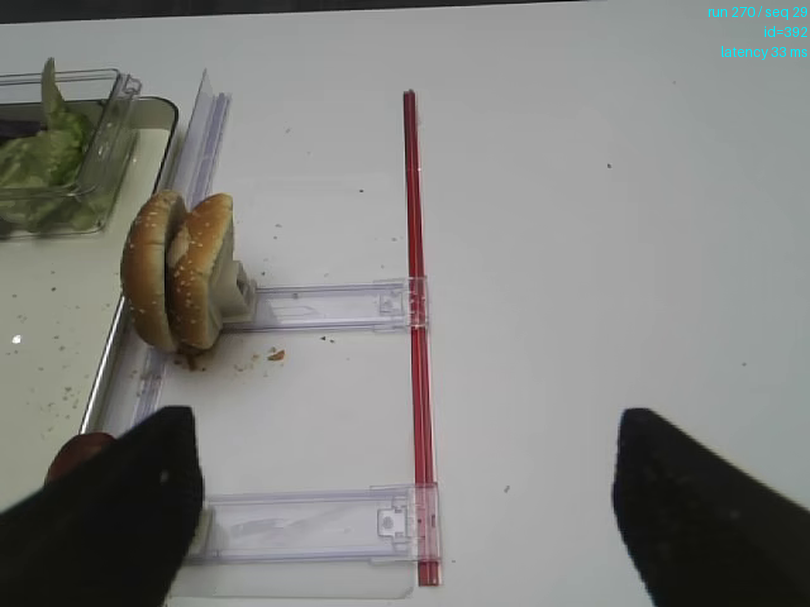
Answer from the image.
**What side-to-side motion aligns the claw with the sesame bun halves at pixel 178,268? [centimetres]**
11.6 centimeters to the left

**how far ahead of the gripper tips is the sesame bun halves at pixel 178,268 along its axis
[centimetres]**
approx. 20.0 centimeters

